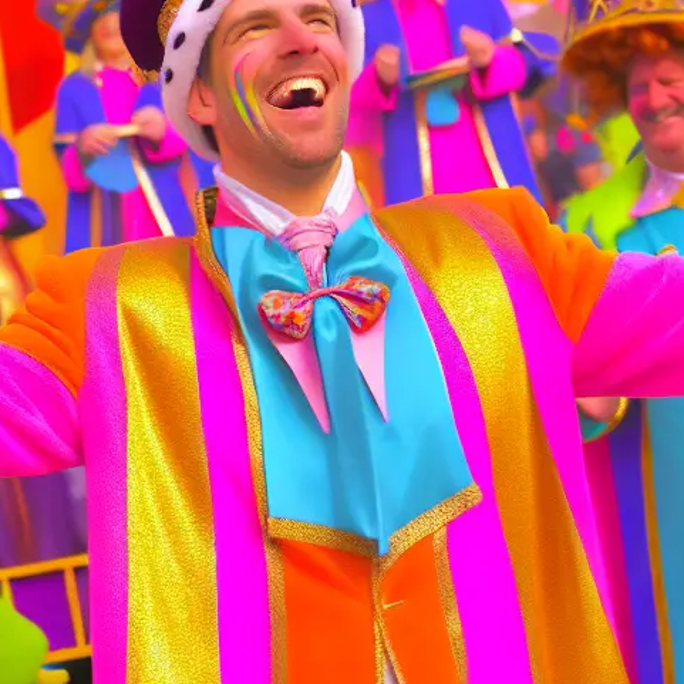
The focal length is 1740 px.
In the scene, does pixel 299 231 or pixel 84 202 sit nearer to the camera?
pixel 299 231

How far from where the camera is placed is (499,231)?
2093 millimetres

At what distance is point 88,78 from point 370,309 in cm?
391

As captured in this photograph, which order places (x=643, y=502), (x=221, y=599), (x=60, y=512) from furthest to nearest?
(x=60, y=512)
(x=643, y=502)
(x=221, y=599)

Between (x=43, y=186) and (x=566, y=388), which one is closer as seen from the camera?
(x=566, y=388)

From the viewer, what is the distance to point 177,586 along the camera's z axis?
1.90 meters

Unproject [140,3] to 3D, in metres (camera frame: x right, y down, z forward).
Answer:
(-0.26, -0.44, 2.24)

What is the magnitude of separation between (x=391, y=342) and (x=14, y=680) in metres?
2.02

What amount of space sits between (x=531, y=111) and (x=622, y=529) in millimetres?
3875

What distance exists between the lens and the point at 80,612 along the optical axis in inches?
180

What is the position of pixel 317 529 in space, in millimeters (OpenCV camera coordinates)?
(-27, 201, 1896)

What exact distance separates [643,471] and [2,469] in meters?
1.90

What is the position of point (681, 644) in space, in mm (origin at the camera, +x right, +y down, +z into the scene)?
(651, 579, 3449)

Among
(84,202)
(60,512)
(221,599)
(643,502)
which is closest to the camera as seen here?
(221,599)

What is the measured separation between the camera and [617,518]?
11.8ft

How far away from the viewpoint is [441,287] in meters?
2.03

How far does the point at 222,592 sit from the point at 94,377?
281 millimetres

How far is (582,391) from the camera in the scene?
2108 mm

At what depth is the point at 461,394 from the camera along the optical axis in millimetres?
1981

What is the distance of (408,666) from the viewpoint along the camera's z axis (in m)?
1.88

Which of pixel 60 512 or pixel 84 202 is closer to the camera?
pixel 60 512

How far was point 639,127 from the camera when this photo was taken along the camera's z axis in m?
3.52

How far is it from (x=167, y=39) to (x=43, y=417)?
540mm
